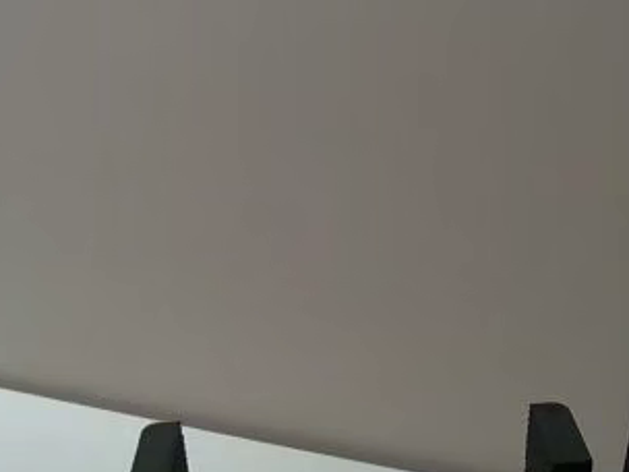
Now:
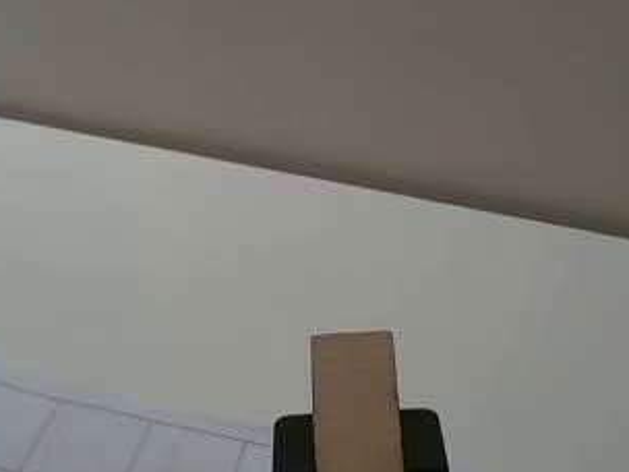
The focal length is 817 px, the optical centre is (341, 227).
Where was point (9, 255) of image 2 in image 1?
out of view
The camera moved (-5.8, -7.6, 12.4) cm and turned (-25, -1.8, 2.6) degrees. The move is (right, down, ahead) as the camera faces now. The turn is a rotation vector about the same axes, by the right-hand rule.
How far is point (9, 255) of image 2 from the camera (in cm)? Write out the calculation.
Match in image 1: out of view, so can't triangulate
Depth by eye ≈ 38.9 cm
